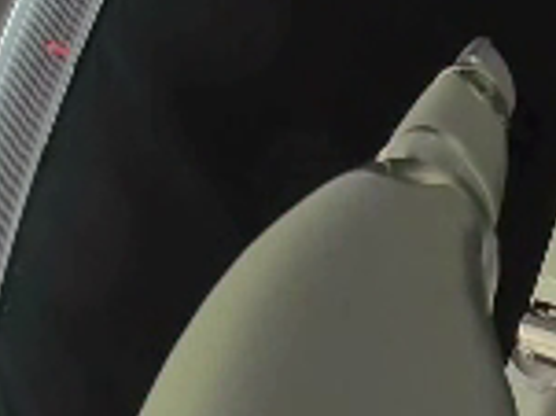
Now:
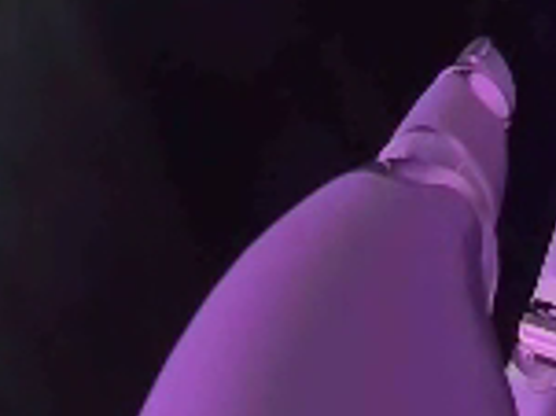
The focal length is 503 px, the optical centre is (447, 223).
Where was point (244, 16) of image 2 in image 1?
[326, 96]
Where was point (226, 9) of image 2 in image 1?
[306, 90]
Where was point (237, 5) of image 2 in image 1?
[317, 86]
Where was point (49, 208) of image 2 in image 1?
[138, 298]
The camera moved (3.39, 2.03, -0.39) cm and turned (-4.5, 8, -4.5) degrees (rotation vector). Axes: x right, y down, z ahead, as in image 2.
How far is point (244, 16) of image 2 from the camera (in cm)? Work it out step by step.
In image 1: (326, 96)
Lens distortion: too large to triangulate
Estimated depth ≈ 66.0 cm
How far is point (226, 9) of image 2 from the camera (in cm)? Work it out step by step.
In image 1: (306, 90)
Lens distortion: too large to triangulate
Estimated depth ≈ 66.6 cm
